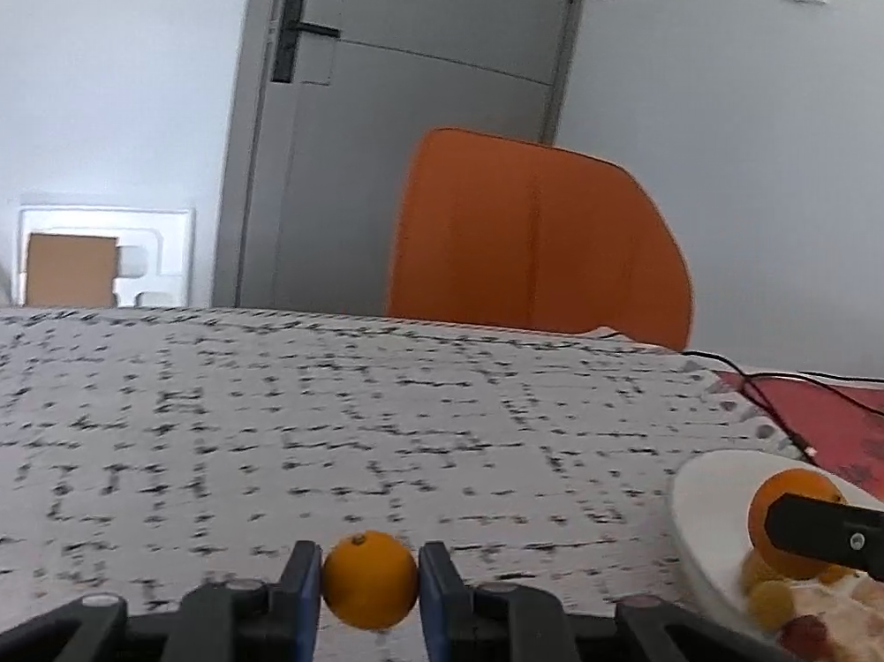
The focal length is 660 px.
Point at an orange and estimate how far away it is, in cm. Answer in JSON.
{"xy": [367, 575], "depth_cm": 13.2}
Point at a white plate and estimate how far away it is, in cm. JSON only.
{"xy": [711, 495], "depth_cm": 32.2}
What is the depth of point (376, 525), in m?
0.295
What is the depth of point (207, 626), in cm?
8.6
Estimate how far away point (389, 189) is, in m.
1.675
